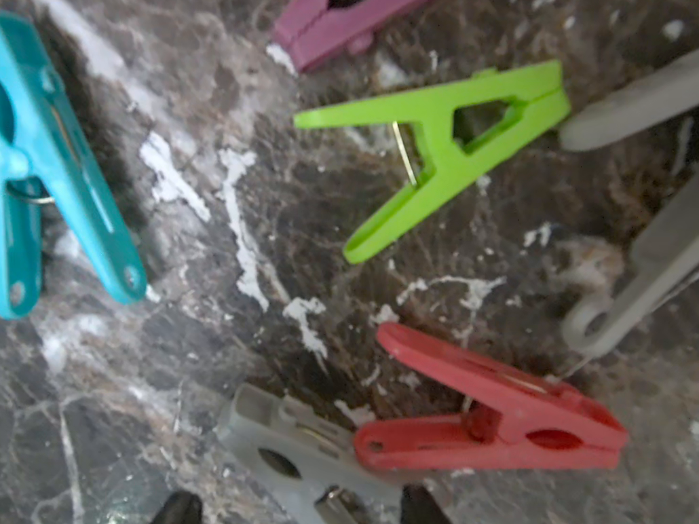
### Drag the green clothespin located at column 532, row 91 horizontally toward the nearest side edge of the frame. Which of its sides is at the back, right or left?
Left

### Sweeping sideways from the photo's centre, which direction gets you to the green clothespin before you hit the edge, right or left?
Right

